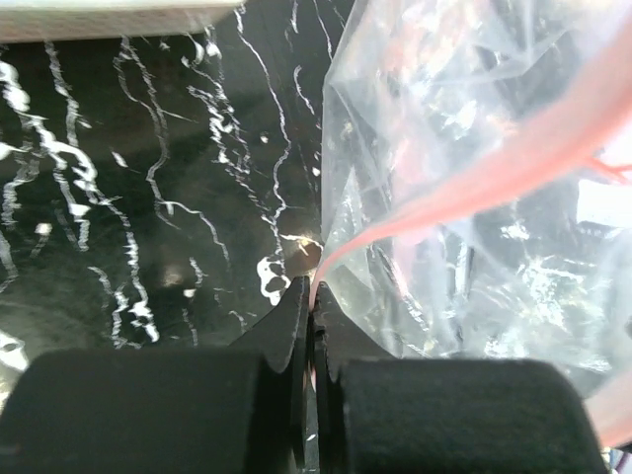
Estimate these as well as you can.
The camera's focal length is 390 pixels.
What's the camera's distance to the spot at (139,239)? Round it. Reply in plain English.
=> The camera sees the spot at (139,239) at a depth of 24 centimeters.
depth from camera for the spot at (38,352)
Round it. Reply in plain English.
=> From the viewpoint of this photo, the spot at (38,352) is 21 centimeters away.
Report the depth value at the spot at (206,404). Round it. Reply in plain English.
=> From the lens, the spot at (206,404) is about 3 centimeters away.
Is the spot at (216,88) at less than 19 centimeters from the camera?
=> No
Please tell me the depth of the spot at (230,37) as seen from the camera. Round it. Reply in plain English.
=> The spot at (230,37) appears at a camera distance of 29 centimeters.
